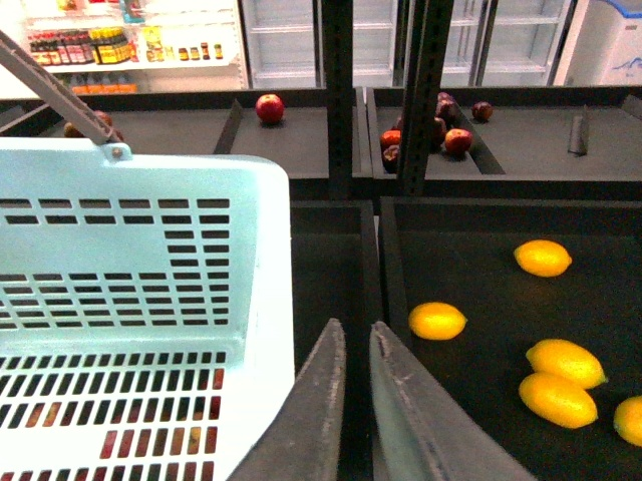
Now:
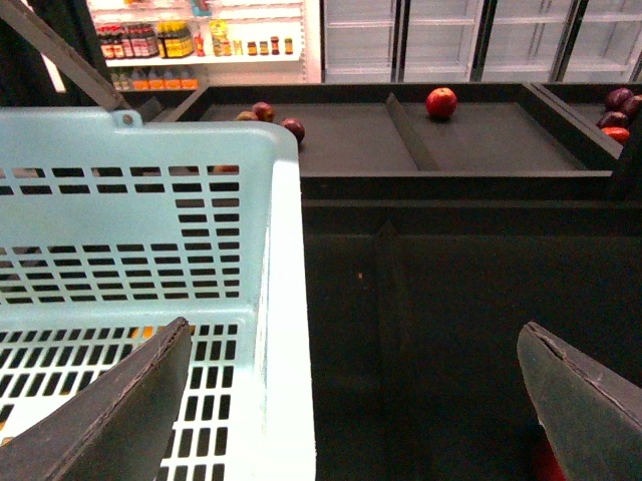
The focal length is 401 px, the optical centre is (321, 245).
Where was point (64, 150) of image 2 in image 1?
[51, 182]
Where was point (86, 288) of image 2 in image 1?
[72, 314]
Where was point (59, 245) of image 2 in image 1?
[45, 272]
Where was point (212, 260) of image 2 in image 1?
[201, 288]
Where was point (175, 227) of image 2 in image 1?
[164, 257]
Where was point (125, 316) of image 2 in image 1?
[111, 342]
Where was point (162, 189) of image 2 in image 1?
[151, 221]
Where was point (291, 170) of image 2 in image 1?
[281, 211]
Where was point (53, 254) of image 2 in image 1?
[39, 281]
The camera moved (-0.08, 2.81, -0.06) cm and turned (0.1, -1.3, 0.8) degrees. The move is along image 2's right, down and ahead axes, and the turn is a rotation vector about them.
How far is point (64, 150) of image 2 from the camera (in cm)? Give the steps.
Same point in image 1: (51, 182)
Lens distortion: small
Without the rotation = (51, 182) rotated by (-0.1, 1.3, -0.8) degrees = (63, 187)
Parallax in y = 187 - 150 = 37 px
Pixels from centre = 187 - 245 = -58 px
Depth = (focal length × move down - pixels from centre × move ahead) / parallax = (401 × 2.81 - (-58) × (-0.06)) / 37 = (1126.81 - 3.48) / 37 = 1123.33 / 37 = 30.4 cm
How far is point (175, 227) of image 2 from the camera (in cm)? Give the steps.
Same point in image 1: (164, 257)
Lens distortion: small
Without the rotation = (164, 257) rotated by (-0.1, 1.3, -0.8) degrees = (175, 260)
Parallax in y = 260 - 227 = 33 px
Pixels from centre = 260 - 245 = 15 px
Depth = (focal length × move down - pixels from centre × move ahead) / parallax = (401 × 2.81 - 15 × (-0.06)) / 33 = (1126.81 - (-0.9)) / 33 = 1127.71 / 33 = 34.2 cm
